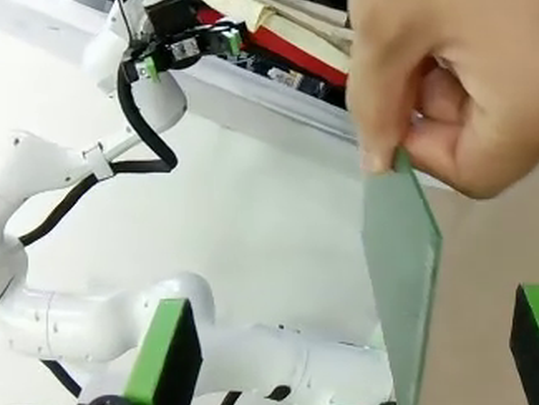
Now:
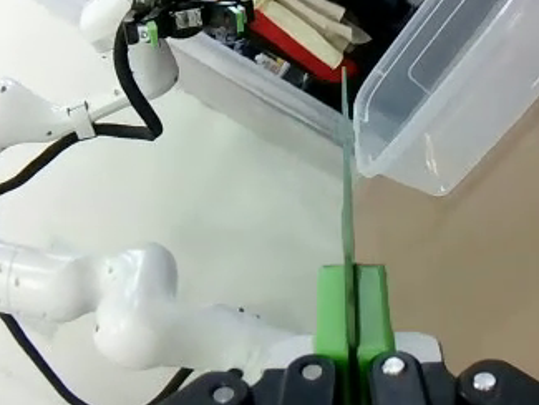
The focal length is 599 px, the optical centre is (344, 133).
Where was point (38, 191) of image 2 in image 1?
[67, 234]
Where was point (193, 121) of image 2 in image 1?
[213, 145]
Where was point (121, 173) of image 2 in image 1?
[149, 206]
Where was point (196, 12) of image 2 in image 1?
[191, 41]
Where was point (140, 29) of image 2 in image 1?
[138, 66]
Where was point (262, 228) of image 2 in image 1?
[296, 241]
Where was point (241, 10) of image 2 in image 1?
[235, 34]
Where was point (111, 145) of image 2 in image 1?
[131, 181]
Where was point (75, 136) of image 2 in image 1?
[94, 178]
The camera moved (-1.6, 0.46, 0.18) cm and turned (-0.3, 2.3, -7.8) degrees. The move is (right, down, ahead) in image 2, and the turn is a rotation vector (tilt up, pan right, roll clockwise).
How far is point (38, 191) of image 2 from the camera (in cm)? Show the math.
Same point in image 1: (67, 234)
Lens distortion: too large to triangulate
Depth ≈ 197.4 cm
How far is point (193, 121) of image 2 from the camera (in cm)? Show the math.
Same point in image 1: (213, 145)
Lens distortion: small
Corrected for the turn = (213, 145) rotated by (0.3, -2.3, 7.8) degrees = (187, 122)
Disparity in x = 187 − 193 = -6 px, too small to triangulate
Depth ≈ 188.0 cm
